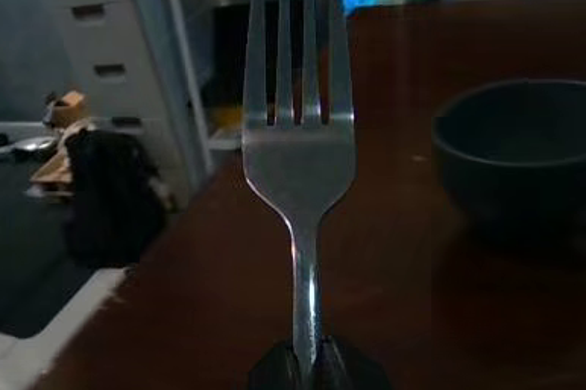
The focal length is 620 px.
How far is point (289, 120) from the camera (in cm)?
13.4
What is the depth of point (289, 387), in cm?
8.9
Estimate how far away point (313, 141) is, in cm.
13.1
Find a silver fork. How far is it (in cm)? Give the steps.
Position in the image: (299, 166)
Opposite edges: (245, 172), (354, 172)
Size in the image = 354 - 245 = 109 px
Physical size ≈ 2.3 cm
Distance = focal length · physical size / size in the image = 620 · 2.3 / 109 = 13.1 cm
